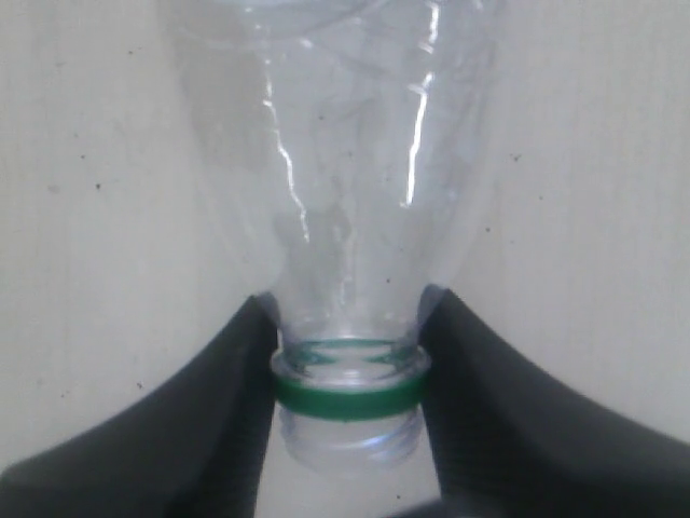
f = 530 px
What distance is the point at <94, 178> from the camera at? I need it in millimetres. 162
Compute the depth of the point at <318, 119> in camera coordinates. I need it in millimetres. 145
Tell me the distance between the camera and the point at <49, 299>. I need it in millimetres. 169
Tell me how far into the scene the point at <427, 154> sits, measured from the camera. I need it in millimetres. 145
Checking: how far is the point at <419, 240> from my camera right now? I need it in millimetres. 147
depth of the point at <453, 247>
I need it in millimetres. 148
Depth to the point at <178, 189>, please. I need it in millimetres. 158
